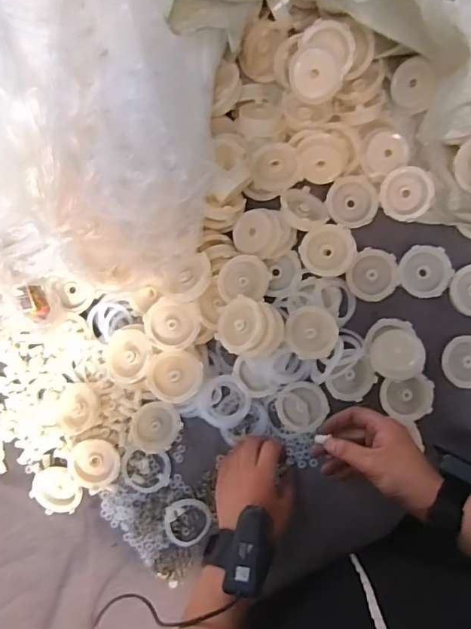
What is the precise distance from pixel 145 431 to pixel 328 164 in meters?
0.343

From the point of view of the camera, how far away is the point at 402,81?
51.7 centimetres

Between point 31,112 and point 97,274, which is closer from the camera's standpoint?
point 31,112

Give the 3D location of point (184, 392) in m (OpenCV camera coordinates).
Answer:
(-0.051, 0.080, 0.494)

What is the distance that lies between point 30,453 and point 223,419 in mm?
225

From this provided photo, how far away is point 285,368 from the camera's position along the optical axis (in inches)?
20.70

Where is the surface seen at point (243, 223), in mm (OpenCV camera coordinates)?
(9, -93, 520)

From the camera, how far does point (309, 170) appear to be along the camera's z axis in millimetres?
513

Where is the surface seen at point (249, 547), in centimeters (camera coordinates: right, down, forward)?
(1.3, 20.1, 41.0)

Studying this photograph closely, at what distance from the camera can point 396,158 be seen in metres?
0.518

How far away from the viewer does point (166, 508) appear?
53.7 centimetres

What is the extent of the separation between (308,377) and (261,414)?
68 mm

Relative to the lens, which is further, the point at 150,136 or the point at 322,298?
the point at 322,298

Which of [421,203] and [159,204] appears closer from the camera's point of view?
[159,204]

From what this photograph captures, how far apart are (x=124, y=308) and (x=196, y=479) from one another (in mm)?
207

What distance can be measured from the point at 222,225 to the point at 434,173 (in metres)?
0.228

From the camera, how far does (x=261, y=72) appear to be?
547 millimetres

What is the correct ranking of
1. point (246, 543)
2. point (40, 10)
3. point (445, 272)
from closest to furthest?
1. point (246, 543)
2. point (40, 10)
3. point (445, 272)

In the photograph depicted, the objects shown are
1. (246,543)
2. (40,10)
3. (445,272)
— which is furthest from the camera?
(445,272)

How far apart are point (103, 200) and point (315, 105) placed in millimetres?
244

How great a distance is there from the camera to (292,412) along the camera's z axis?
527 mm

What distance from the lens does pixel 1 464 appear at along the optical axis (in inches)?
22.16

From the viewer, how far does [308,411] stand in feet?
1.733
